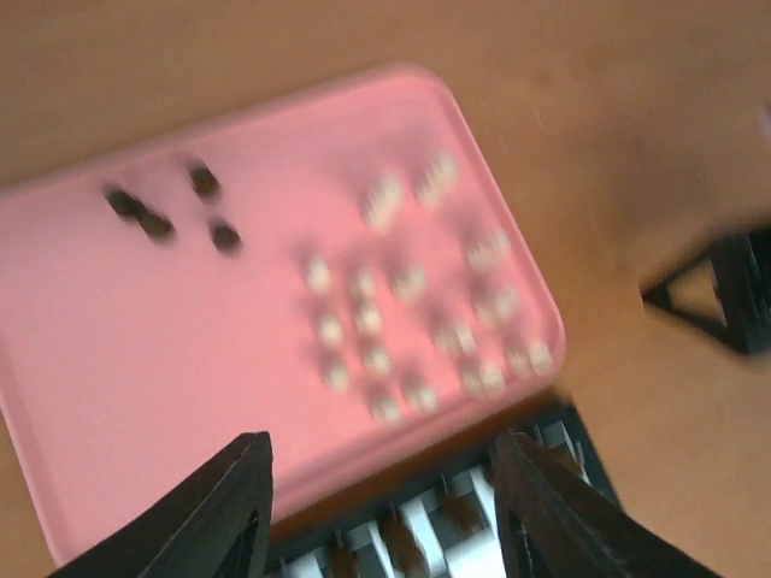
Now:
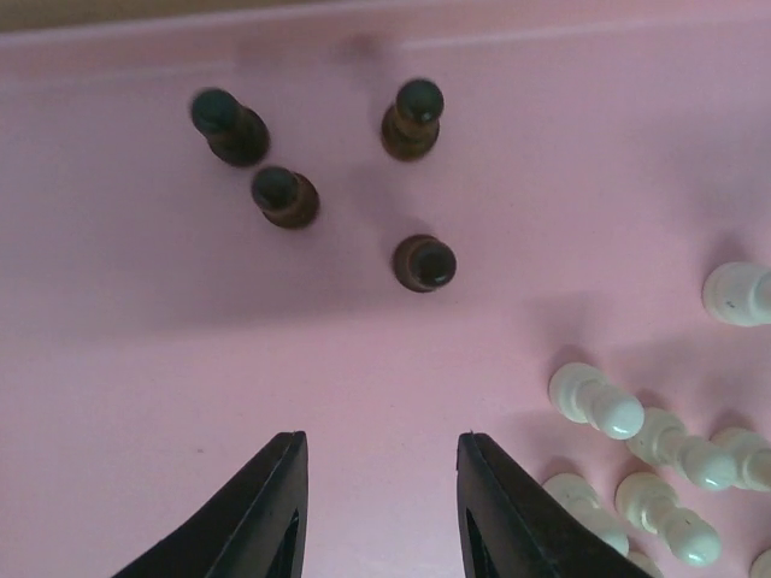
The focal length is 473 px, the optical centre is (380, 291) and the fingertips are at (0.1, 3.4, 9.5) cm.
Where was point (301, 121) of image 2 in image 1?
[157, 194]
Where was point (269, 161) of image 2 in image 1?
[146, 216]
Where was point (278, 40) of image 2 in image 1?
[138, 163]
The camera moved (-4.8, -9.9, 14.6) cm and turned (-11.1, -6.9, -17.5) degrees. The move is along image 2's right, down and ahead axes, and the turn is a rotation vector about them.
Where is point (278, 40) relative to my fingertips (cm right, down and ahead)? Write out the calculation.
Same point in image 1: (138, 163)
Lens distortion: small, but the point shifts too little to triangulate reliably
Depth ~ 12.1 cm
Right of the camera = (x - centre x) * depth / focal length = (278 - 380) * 12.1 / 473 = -2.6 cm
Down from the camera = (y - centre y) * depth / focal length = (40 - 291) * 12.1 / 473 = -6.4 cm
From the fingertips = (right, down, depth) - fingertips = (-2.6, -6.4, 12.1) - (0.1, 3.4, 9.5) = (-2.7, -9.8, 2.6) cm
Between the fingers? no
